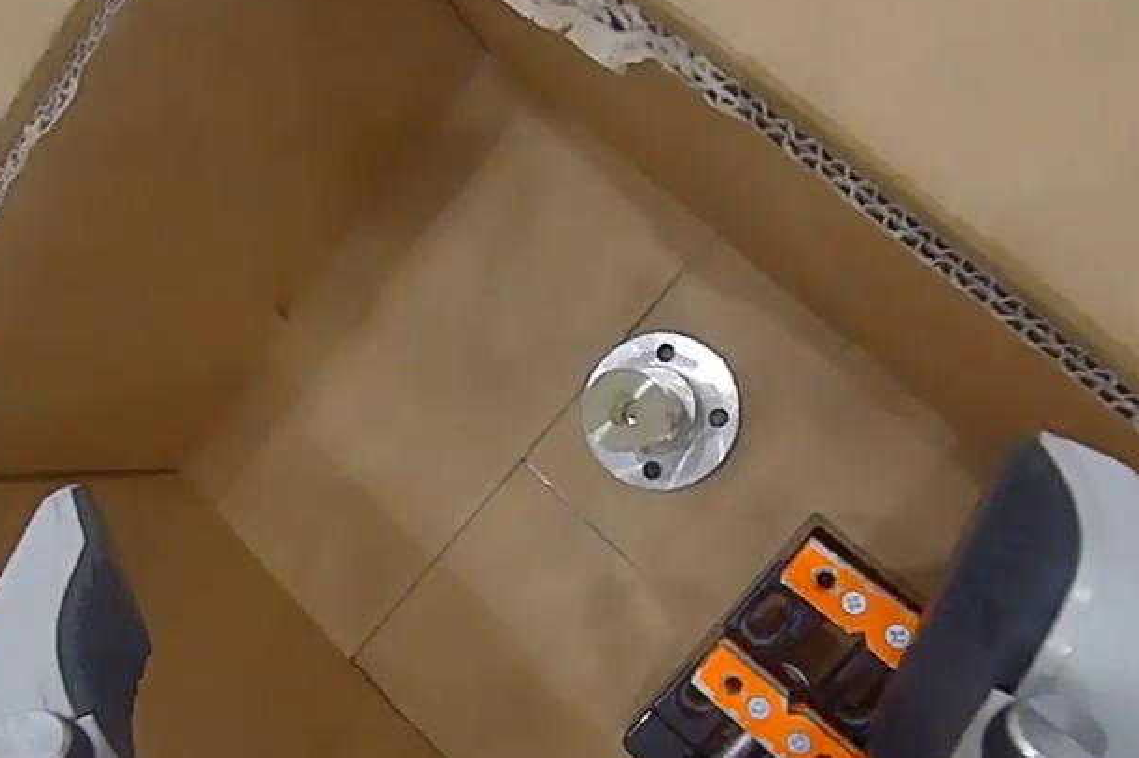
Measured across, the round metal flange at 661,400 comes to 5.7 cm.
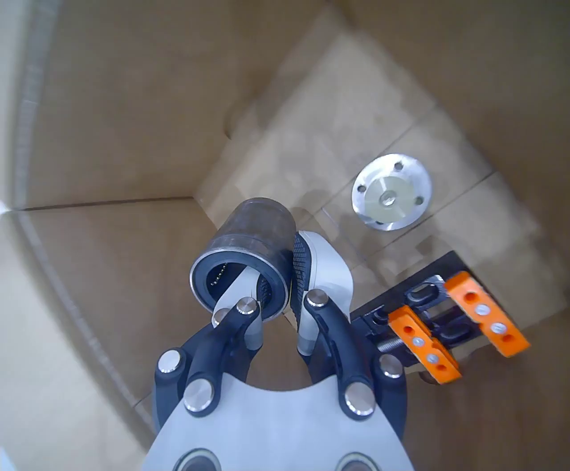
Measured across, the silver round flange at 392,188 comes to 6.1 cm.
